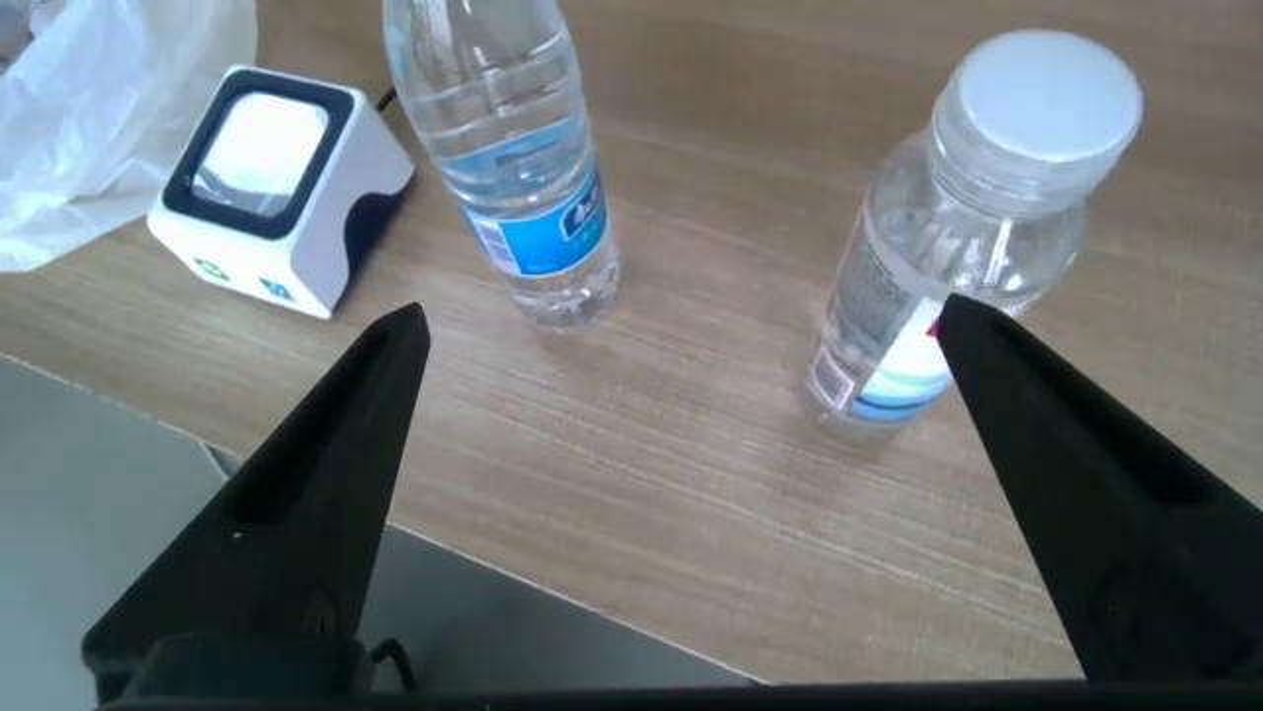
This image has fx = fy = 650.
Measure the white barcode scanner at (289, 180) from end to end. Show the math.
Real size ≈ 13.0 cm
Opposite edges: (231, 287), (340, 88)
Apparent size = √((340 - 231)² + (287 - 88)²) = 227 px
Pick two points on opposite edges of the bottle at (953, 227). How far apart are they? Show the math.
Real size ≈ 5.4 cm
Opposite edges: (880, 170), (1040, 295)
Apparent size = √((1040 - 880)² + (295 - 170)²) = 203 px
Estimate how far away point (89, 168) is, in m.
0.380
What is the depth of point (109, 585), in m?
1.089
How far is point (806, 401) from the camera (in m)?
0.330
